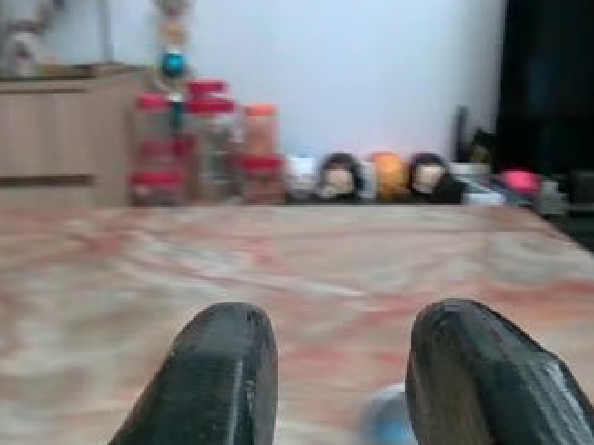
The camera is separated from the spot at pixel (551, 404) by 2.7 inches.
The depth of the spot at pixel (102, 351) is 22.3 inches.
Measured from the camera, the spot at pixel (100, 218) is 39.1 inches away.
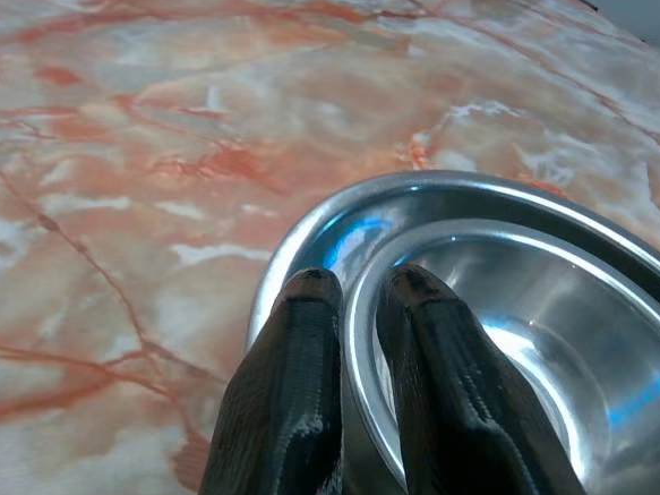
The camera is separated from the spot at pixel (16, 167) by 8.4 inches.
The depth of the spot at pixel (397, 80) is 13.8 inches.
Measured from the camera, the spot at pixel (328, 265) is 6.7 inches away.
